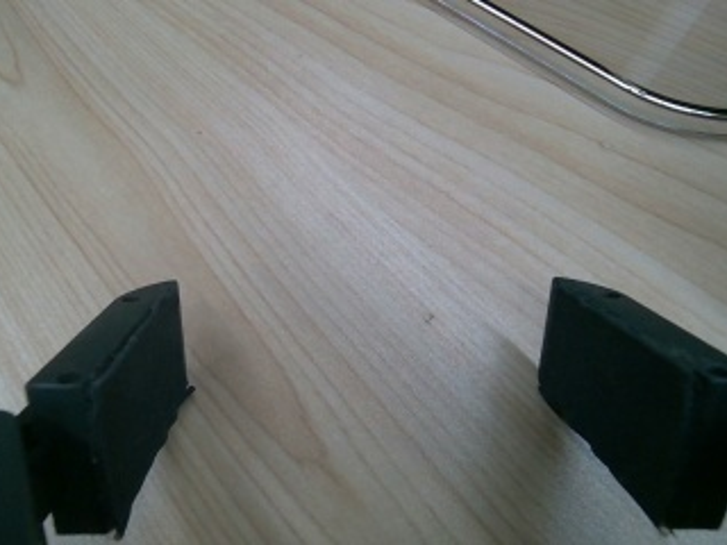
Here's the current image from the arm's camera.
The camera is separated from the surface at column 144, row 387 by seven centimetres.
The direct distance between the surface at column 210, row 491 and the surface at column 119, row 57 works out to thirteen centimetres.
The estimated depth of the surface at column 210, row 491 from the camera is nine centimetres.
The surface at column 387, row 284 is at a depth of eleven centimetres.
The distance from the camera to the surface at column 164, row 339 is eight centimetres.
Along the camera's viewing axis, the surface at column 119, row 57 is fifteen centimetres out.
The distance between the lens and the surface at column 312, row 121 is fourteen centimetres.
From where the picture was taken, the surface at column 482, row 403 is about ten centimetres away.
